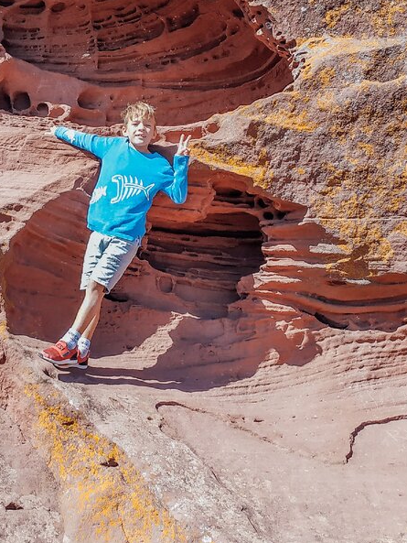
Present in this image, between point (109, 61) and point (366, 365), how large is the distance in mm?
2969

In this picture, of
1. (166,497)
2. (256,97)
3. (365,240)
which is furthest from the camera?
(256,97)

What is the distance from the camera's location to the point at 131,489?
3424 mm

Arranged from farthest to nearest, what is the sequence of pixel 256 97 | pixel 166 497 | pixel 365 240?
pixel 256 97 → pixel 365 240 → pixel 166 497

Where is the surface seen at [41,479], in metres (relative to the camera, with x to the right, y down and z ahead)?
(-0.76, 0.97, 3.60)

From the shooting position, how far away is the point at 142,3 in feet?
18.9

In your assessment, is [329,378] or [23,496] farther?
[329,378]

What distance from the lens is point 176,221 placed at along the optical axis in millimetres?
5232

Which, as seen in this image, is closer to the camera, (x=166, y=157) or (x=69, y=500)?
(x=69, y=500)

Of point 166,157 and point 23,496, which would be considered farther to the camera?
point 166,157

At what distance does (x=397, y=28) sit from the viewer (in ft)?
14.9

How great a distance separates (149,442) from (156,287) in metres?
1.66

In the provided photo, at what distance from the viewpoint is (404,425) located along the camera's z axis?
4.31 meters

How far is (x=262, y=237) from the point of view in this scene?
5490 millimetres

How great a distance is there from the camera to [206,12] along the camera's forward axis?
5642 millimetres

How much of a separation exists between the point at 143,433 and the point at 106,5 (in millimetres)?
3503

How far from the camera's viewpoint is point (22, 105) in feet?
18.3

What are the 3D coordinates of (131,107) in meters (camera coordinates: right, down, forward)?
(-0.43, -0.97, 4.50)

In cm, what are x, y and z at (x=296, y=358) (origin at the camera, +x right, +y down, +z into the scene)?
(55, 52, 471)

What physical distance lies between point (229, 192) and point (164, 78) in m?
1.16

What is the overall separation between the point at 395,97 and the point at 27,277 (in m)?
2.38

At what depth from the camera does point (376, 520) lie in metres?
3.68

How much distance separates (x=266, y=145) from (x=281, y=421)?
1579 millimetres
